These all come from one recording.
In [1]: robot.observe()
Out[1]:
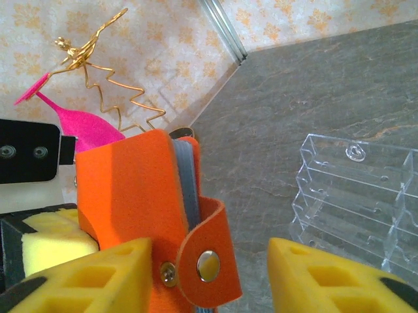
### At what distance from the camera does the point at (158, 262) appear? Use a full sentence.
From where the picture was taken, the point at (158, 262) is about 4 inches away.

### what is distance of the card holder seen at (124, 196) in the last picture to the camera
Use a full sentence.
The camera sees the card holder seen at (124, 196) in the last picture at a depth of 4 inches.

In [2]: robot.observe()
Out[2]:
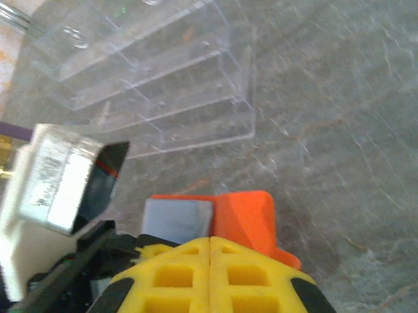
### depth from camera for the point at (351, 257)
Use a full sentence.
The point at (351, 257) sits 6 inches from the camera.

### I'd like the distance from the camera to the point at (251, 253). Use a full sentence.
The z-distance from the camera to the point at (251, 253) is 3 inches.

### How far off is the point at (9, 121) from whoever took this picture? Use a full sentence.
The estimated depth of the point at (9, 121) from the camera is 21 inches.

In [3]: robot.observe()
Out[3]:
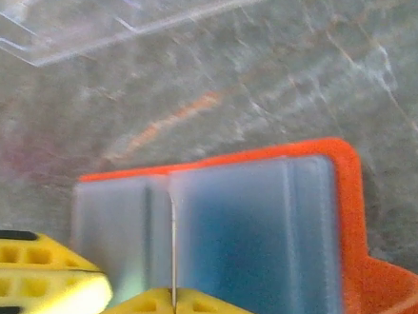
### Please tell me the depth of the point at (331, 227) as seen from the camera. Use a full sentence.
The point at (331, 227) appears at a camera distance of 4 inches.

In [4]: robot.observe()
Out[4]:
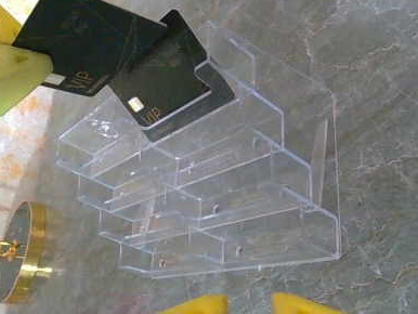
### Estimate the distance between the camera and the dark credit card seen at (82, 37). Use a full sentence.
The scene depth at the dark credit card seen at (82, 37) is 8 inches.

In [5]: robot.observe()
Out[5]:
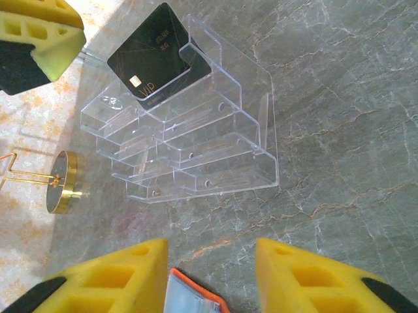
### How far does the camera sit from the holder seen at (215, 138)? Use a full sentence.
Seen from the camera, the holder seen at (215, 138) lies at a depth of 10 inches.

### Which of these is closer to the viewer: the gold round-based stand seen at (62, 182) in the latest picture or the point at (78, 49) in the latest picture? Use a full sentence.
Of the gold round-based stand seen at (62, 182) in the latest picture and the point at (78, 49) in the latest picture, the shallower in depth is the point at (78, 49) in the latest picture.

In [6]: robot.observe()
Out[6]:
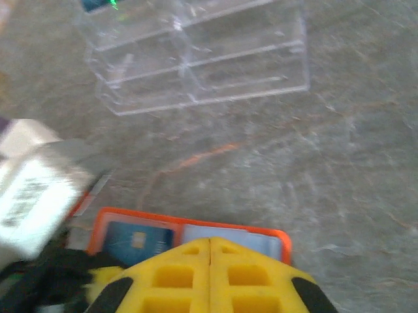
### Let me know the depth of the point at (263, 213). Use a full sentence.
The estimated depth of the point at (263, 213) from the camera is 7 inches.

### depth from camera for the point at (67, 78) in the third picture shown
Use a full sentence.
In camera coordinates, the point at (67, 78) in the third picture shown has a depth of 8 inches.

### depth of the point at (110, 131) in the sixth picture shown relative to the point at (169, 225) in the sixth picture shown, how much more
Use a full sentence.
Relative to the camera, the point at (110, 131) in the sixth picture shown is deeper than the point at (169, 225) in the sixth picture shown by 3 inches.

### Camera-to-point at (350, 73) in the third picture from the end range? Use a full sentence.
Looking through the camera, the point at (350, 73) in the third picture from the end is about 10 inches away.

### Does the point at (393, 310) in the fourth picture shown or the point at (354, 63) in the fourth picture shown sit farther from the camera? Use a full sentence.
Out of the point at (393, 310) in the fourth picture shown and the point at (354, 63) in the fourth picture shown, the one further from the camera is the point at (354, 63) in the fourth picture shown.

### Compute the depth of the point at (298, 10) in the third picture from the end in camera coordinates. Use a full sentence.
The photo places the point at (298, 10) in the third picture from the end at a depth of 12 inches.

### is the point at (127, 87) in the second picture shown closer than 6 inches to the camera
No.

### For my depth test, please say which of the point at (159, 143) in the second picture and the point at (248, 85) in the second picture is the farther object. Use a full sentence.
Of the point at (159, 143) in the second picture and the point at (248, 85) in the second picture, the more distant from the viewpoint is the point at (159, 143) in the second picture.

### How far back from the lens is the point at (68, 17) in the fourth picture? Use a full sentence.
The estimated depth of the point at (68, 17) in the fourth picture from the camera is 8 inches.

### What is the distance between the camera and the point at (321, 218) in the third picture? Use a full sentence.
Relative to the camera, the point at (321, 218) in the third picture sits at a depth of 4 inches.

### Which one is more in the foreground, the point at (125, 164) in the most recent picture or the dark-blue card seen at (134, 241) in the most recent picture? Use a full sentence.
Between the point at (125, 164) in the most recent picture and the dark-blue card seen at (134, 241) in the most recent picture, the lens is nearest to the dark-blue card seen at (134, 241) in the most recent picture.

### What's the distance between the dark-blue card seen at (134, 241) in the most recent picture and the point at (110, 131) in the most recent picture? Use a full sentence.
A string stretched from the dark-blue card seen at (134, 241) in the most recent picture to the point at (110, 131) in the most recent picture would measure 5 inches.

